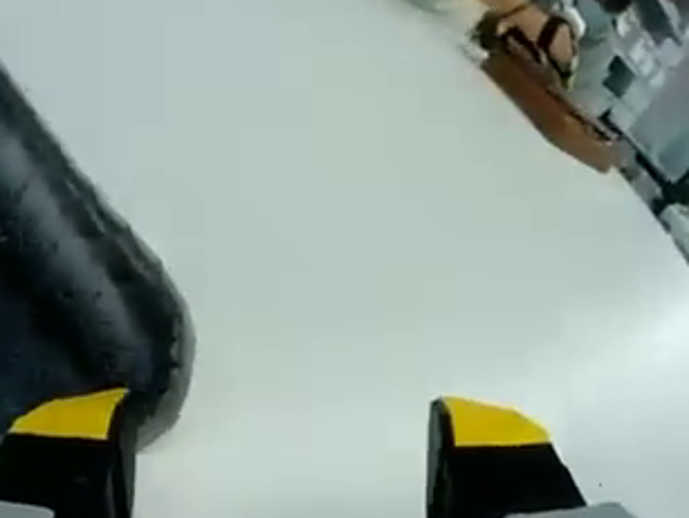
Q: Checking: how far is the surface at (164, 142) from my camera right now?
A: Roughly 0.199 m from the viewpoint.
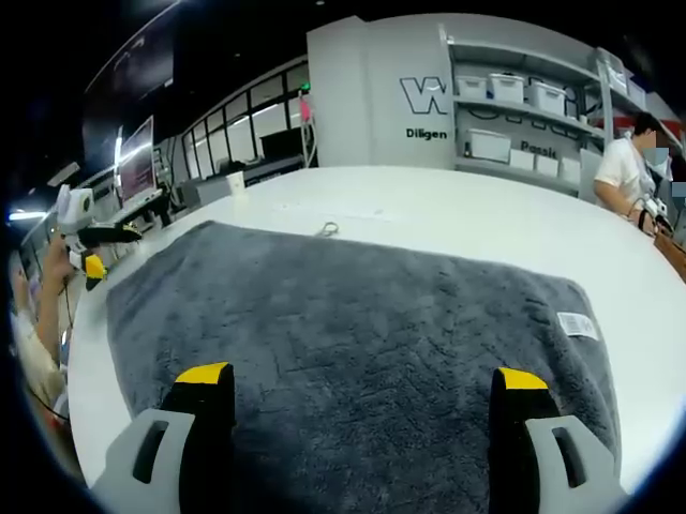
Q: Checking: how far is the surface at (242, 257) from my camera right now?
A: Roughly 0.293 m from the viewpoint.
